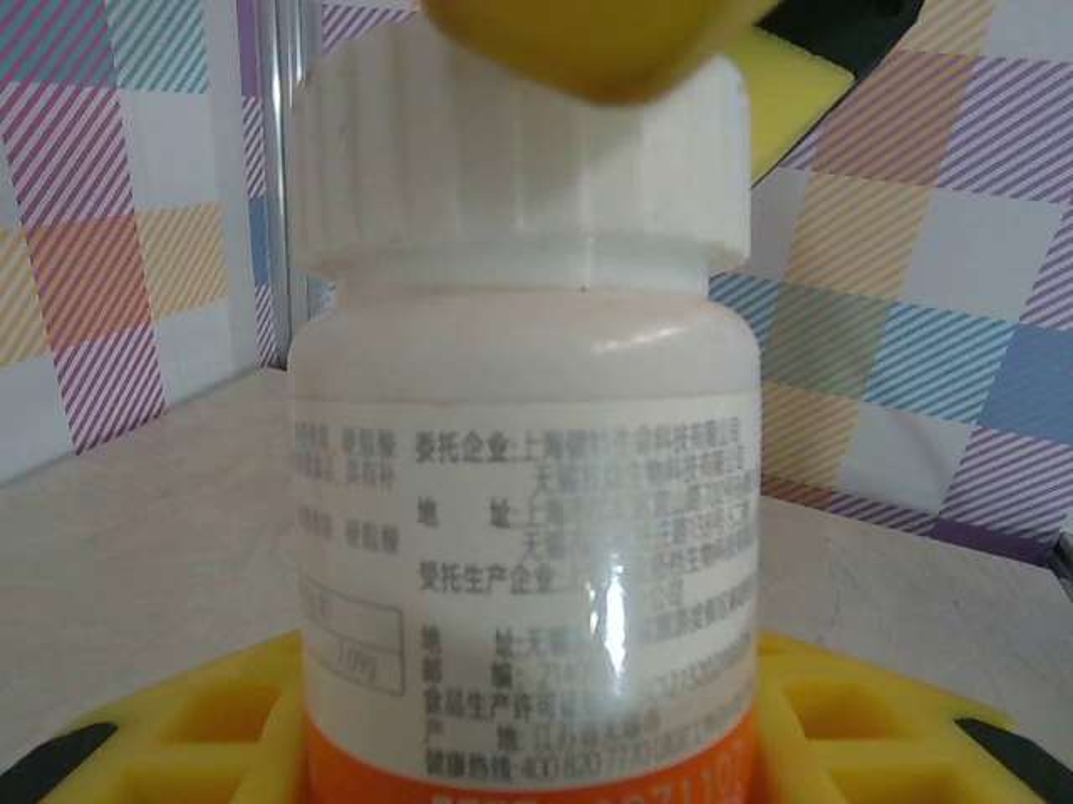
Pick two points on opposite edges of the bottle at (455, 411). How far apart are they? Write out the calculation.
True size ≈ 4.1 cm
Edges: (292, 411), (758, 411)
Apparent size = 758 − 292 = 466 px
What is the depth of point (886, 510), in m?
0.581
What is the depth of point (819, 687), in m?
0.067
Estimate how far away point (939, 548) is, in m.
0.498
